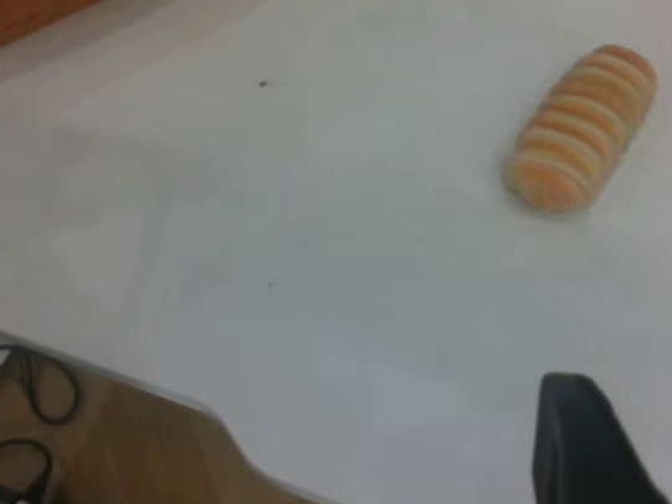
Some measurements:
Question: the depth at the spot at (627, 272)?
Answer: 47.5 cm

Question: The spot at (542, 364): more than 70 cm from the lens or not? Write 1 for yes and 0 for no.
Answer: 0

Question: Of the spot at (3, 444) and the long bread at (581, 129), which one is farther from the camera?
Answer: The spot at (3, 444)

